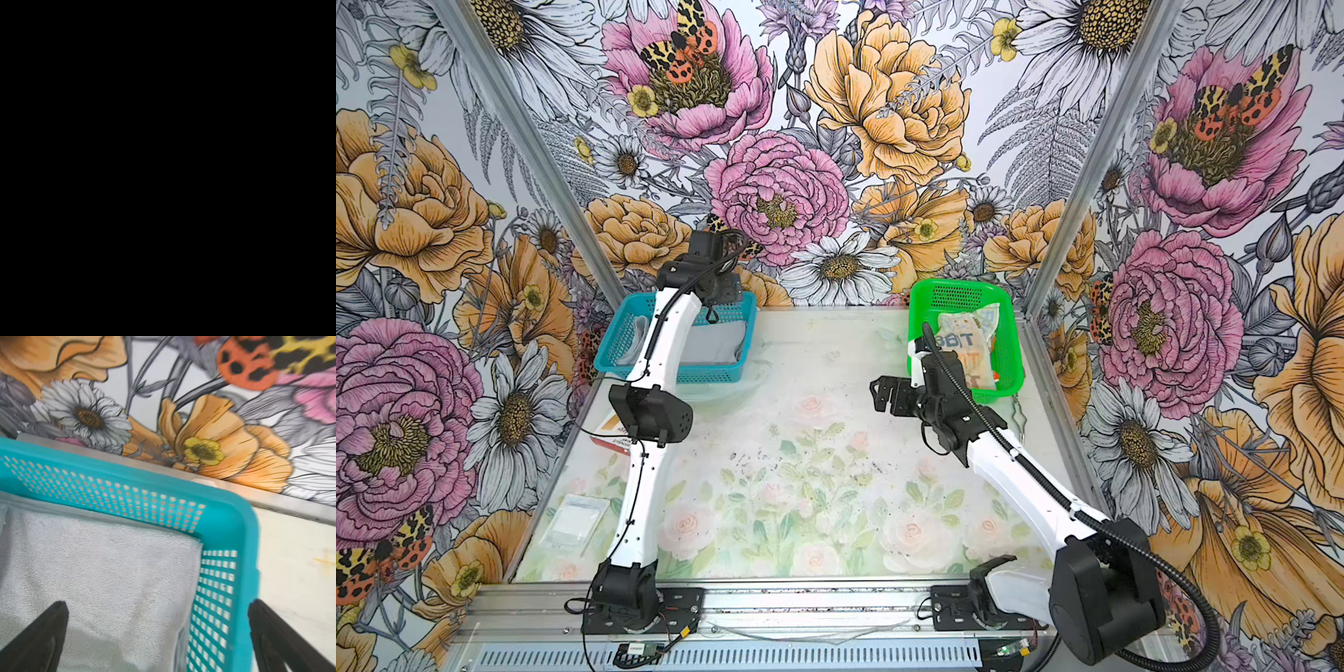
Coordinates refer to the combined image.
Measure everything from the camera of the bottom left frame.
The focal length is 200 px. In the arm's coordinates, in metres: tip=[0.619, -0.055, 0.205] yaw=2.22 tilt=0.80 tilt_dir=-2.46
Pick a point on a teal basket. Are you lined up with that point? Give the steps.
Teal basket: at (98, 465)
Where the gripper would land if lowered straight down: (160, 590)
Error right in the image ≈ -0.064 m
Error up in the image ≈ 0.118 m
Image right, in the arm's axes = (cos(yaw), sin(yaw)) = (cos(2.22), sin(2.22)) = (-0.605, 0.797)
Image up, in the arm's axes = (-sin(yaw), cos(yaw)) = (-0.797, -0.605)
Move = error right * image right + error up * image up = -0.064 * (-0.605, 0.797) + 0.118 * (-0.797, -0.605) = (-0.055, -0.122) m
Goal = tip + move = (0.619, -0.055) + (-0.055, -0.122) = (0.564, -0.177) m
Distance to move = sqrt((-0.055)^2 + (-0.122)^2) = 0.134 m
Lined up (within 0.02 m)? 0.134 >= 0.02, so no
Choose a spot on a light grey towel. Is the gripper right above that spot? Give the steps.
Light grey towel: at (83, 569)
Where the gripper would land if lowered straight down: (160, 590)
Error right in the image ≈ -0.102 m
Error up in the image ≈ 0.024 m
Image right, in the arm's axes = (cos(yaw), sin(yaw)) = (cos(2.22), sin(2.22)) = (-0.605, 0.797)
Image up, in the arm's axes = (-sin(yaw), cos(yaw)) = (-0.797, -0.605)
Move = error right * image right + error up * image up = -0.102 * (-0.605, 0.797) + 0.024 * (-0.797, -0.605) = (0.043, -0.096) m
Goal = tip + move = (0.619, -0.055) + (0.043, -0.096) = (0.662, -0.151) m
Distance to move = sqrt(0.043^2 + (-0.096)^2) = 0.105 m
Lined up (within 0.02 m)? 0.105 >= 0.02, so no
